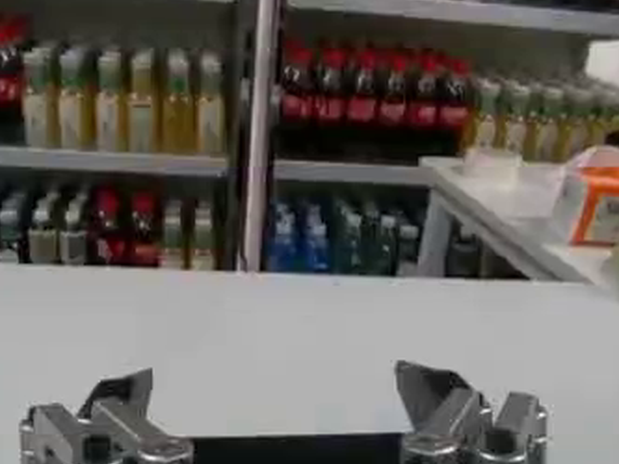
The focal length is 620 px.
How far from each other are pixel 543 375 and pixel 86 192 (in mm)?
1223

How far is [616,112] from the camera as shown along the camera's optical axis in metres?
1.49

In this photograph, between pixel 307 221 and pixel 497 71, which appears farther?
pixel 497 71

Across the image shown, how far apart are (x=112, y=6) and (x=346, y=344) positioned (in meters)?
1.30

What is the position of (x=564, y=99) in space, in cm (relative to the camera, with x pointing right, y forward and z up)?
(57.8, 146.0, 30.2)

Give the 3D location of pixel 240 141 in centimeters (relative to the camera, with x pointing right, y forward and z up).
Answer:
(-14.2, 124.1, 18.0)

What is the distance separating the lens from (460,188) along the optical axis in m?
1.06

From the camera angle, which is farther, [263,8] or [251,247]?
[251,247]

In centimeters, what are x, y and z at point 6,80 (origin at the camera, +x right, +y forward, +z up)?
(-62.4, 122.5, 31.1)

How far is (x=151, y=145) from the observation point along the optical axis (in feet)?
4.29

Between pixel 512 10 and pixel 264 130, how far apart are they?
1.964 feet

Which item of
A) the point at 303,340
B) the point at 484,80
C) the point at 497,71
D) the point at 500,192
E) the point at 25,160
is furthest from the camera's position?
the point at 497,71

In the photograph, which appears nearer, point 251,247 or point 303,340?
point 303,340

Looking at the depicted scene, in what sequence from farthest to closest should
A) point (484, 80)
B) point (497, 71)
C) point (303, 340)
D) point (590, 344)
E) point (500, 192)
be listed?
point (497, 71) → point (484, 80) → point (500, 192) → point (590, 344) → point (303, 340)

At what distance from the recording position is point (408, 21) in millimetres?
1604

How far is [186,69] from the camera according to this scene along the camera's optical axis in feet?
4.22

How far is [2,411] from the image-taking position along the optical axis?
0.38 meters

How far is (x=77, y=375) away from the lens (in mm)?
428

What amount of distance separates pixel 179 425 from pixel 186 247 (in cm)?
104.5

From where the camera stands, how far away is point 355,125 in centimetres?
139.2

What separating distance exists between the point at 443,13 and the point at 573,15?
0.947 feet

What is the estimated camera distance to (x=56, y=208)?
1398mm

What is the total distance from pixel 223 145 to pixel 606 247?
31.04 inches
